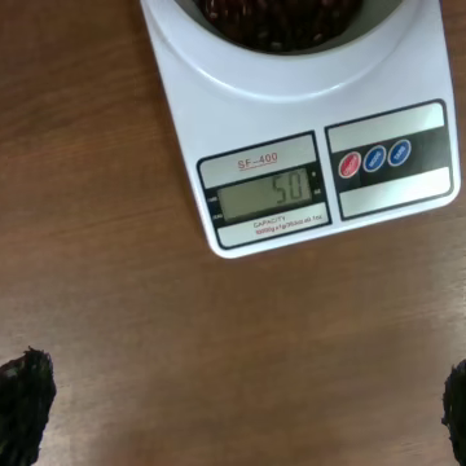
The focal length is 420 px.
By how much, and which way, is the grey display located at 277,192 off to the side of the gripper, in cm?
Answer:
The left/right displacement of the grey display located at 277,192 relative to the tool tip is 1.2 cm right.
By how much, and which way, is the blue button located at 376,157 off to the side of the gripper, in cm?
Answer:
The left/right displacement of the blue button located at 376,157 relative to the tool tip is 6.8 cm right.
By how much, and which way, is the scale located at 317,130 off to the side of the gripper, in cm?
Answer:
The left/right displacement of the scale located at 317,130 relative to the tool tip is 3.4 cm right.
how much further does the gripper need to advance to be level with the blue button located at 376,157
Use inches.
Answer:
In the pointing direction, the distance still to close between the jaws and the blue button located at 376,157 is 6.4 in.
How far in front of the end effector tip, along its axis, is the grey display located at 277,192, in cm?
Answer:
To be level with the grey display located at 277,192, the gripper must still advance 15.7 cm.
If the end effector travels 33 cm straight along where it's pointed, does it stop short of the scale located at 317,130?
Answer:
No
